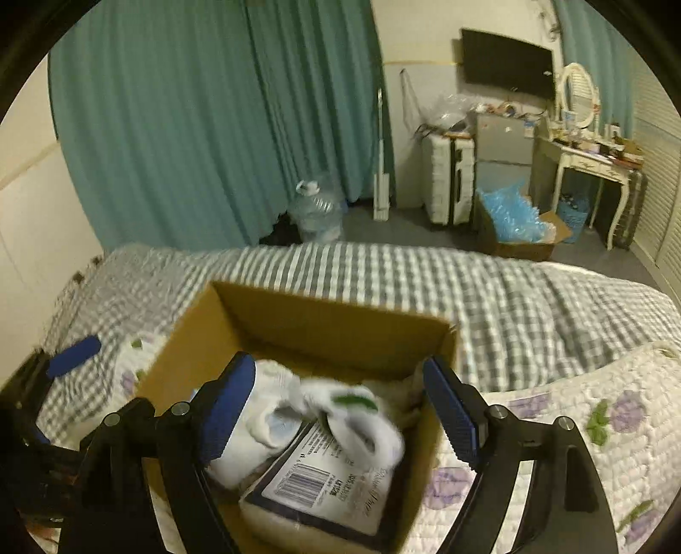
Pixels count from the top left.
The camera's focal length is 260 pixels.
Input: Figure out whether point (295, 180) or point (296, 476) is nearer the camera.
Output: point (296, 476)
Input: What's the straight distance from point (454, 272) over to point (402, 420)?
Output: 207 millimeters
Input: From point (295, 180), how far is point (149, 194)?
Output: 1287 millimeters
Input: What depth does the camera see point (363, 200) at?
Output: 2035 millimeters
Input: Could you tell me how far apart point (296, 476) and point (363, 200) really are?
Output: 2090 millimeters
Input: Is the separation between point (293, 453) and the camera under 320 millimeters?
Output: yes
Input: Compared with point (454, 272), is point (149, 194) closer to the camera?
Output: no
